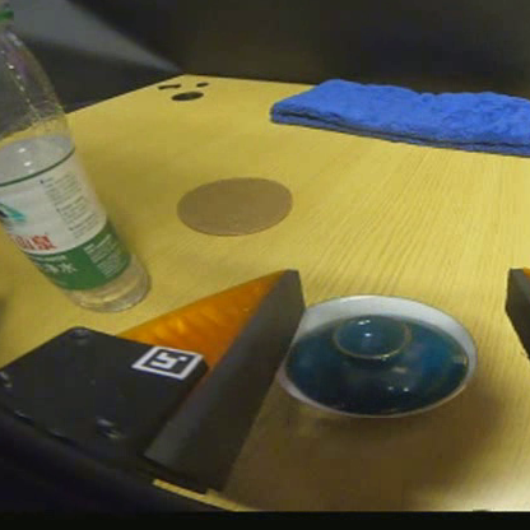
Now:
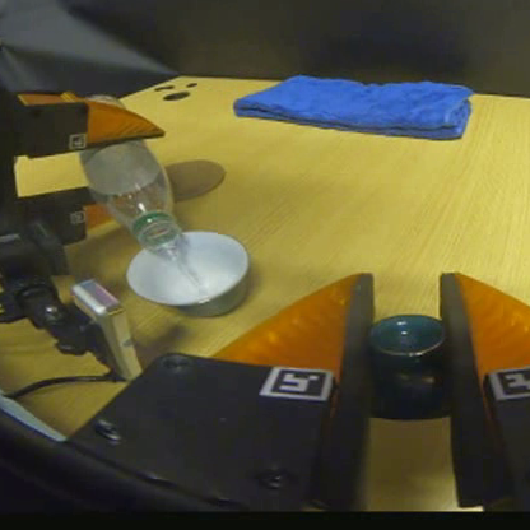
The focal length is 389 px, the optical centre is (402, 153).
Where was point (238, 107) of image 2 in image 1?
[278, 112]
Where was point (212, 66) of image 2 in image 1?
[225, 64]
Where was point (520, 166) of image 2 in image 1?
out of view
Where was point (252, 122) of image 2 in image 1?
[299, 132]
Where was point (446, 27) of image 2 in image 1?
[520, 35]
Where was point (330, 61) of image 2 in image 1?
[380, 64]
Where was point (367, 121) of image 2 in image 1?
[449, 134]
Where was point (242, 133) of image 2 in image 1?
[293, 144]
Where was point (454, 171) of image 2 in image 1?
out of view
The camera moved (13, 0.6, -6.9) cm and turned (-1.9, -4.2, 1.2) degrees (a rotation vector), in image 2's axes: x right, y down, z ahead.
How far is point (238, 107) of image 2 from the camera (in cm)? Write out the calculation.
In image 1: (278, 112)
Lens distortion: too large to triangulate
Depth by eye ~ 56.9 cm
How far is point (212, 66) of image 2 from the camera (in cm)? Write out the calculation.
In image 1: (225, 64)
Lens distortion: too large to triangulate
Depth by eye ~ 72.6 cm
